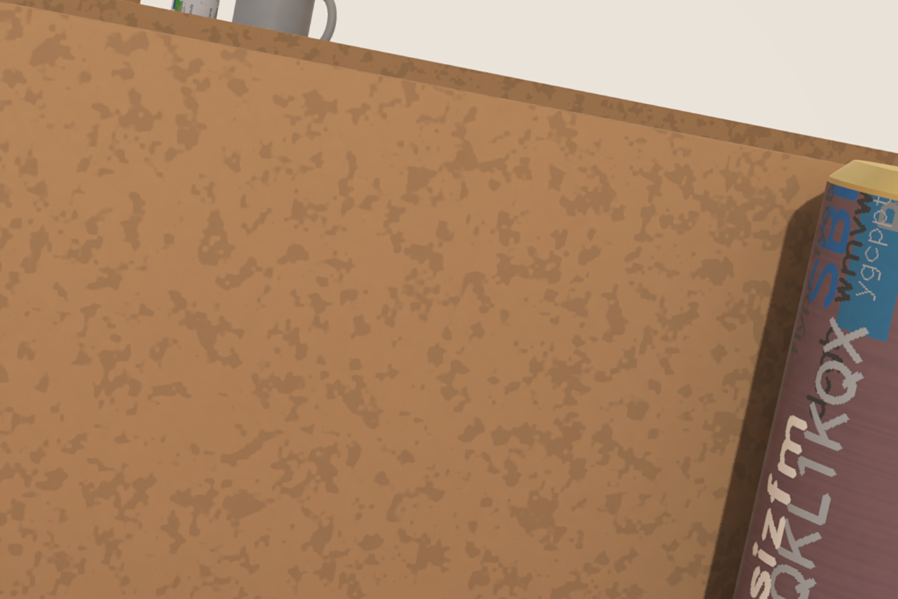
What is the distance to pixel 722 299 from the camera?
16.42 inches

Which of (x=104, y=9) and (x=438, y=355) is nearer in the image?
(x=438, y=355)

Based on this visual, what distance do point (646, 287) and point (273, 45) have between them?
253 mm

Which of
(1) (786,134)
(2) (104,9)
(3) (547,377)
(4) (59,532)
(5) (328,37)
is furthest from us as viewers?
(5) (328,37)

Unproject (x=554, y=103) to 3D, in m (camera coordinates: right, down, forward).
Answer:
(0.034, -0.063, 0.665)

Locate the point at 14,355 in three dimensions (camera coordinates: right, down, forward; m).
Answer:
(-0.079, 0.010, 0.375)

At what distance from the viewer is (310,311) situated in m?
0.39

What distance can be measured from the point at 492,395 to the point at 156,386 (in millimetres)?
67

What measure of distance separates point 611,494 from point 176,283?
0.10 m

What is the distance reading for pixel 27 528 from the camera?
38.2 centimetres

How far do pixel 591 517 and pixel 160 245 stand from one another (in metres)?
0.10

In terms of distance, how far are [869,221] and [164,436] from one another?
136mm

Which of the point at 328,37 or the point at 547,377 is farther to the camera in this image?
the point at 328,37

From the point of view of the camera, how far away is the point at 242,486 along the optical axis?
0.39m

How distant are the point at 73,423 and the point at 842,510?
0.14 metres

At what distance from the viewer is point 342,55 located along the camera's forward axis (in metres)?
0.64

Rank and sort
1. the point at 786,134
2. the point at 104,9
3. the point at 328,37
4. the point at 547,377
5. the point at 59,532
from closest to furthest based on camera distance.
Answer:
the point at 59,532 < the point at 547,377 < the point at 104,9 < the point at 786,134 < the point at 328,37

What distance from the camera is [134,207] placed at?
37.7cm

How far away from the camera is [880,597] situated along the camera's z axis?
371 mm

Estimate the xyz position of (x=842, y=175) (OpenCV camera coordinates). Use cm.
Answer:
(7.4, -2.3, 38.8)

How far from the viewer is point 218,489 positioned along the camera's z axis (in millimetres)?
392

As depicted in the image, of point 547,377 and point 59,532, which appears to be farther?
point 547,377

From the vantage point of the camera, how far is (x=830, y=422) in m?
0.38
